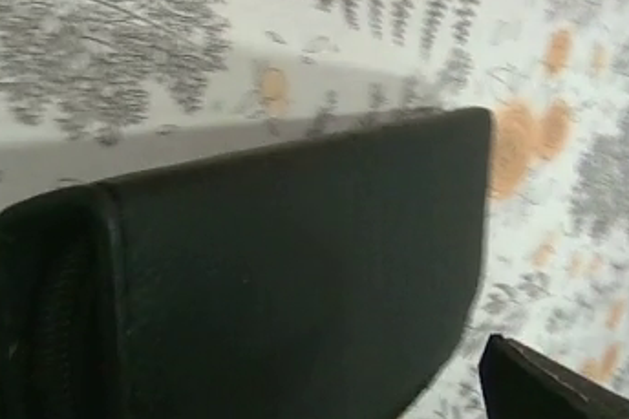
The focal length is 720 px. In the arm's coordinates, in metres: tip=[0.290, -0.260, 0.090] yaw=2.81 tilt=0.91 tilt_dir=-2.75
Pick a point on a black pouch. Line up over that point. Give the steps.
Black pouch: at (214, 326)
Spot straight below the gripper: (236, 334)
Error right in the image ≈ -0.007 m
Error up in the image ≈ 0.004 m
Image right, in the arm's axes = (cos(yaw), sin(yaw)) = (cos(2.81), sin(2.81)) = (-0.946, 0.326)
Image up, in the arm's axes = (-sin(yaw), cos(yaw)) = (-0.326, -0.946)
Move = error right · image right + error up · image up = -0.007 · (-0.946, 0.326) + 0.004 · (-0.326, -0.946) = (0.005, -0.006) m
Goal = tip + move = (0.290, -0.260) + (0.005, -0.006) = (0.295, -0.266) m
Length of the move = √(0.005² + (-0.006)²) = 0.008 m
Lined up before the move (within 0.02 m)? 0.008 < 0.02, so yes
